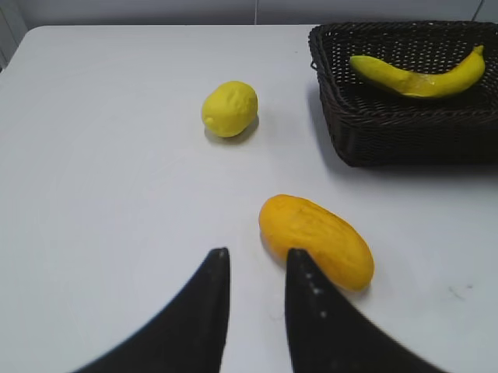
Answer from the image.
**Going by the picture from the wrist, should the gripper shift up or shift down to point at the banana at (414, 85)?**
up

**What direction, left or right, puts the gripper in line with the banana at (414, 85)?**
right

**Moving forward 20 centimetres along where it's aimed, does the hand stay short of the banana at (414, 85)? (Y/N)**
Y

